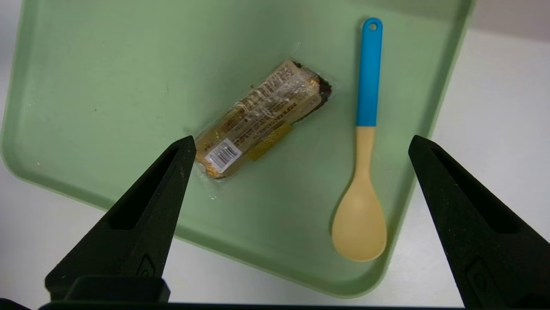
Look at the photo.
Input: After rotating the image 180 degrees, would the food packet at [293, 93] be shown lower than the blue handle?
Output: no
Input: When the blue handle is dragged toward the photo's centre, which side of it leads, right or left?
Output: left
Input: In standard image coordinates, is the x value of the blue handle less than half the image width?
Output: no
